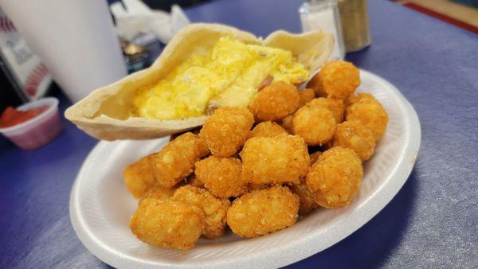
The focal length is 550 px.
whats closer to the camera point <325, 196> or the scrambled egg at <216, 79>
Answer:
Point <325, 196>, I think.
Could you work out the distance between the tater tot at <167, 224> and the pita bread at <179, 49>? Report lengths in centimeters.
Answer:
Around 12.2 centimetres.
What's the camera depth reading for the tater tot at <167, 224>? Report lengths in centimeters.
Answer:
25.3 centimetres.
